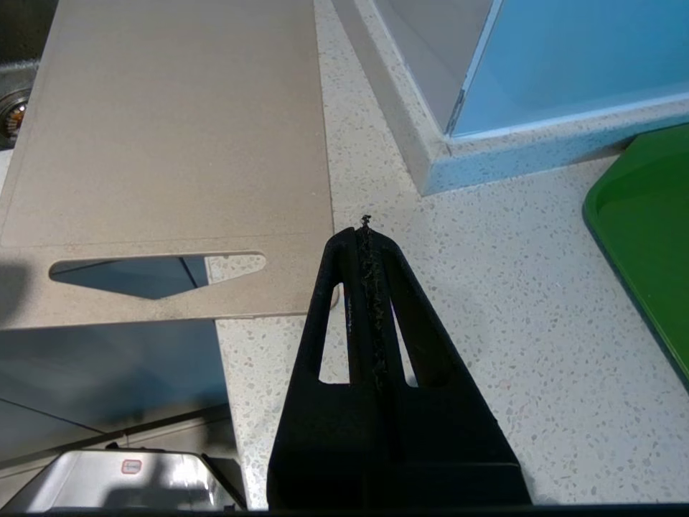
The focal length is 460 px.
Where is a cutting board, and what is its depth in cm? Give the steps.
Position in the image: (169, 164)
Edge pixels: (10, 165), (326, 165)
Apparent span = 326 − 10 = 316 px
True span ≈ 25.0 cm
Distance from the camera = focal length × true span ÷ apparent span = 460 × 25.0 ÷ 316 = 36.4 cm
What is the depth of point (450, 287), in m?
0.33
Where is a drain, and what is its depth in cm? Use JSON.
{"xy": [7, 112], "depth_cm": 65.8}
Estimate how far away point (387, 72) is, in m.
0.36
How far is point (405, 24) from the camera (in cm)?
34.1
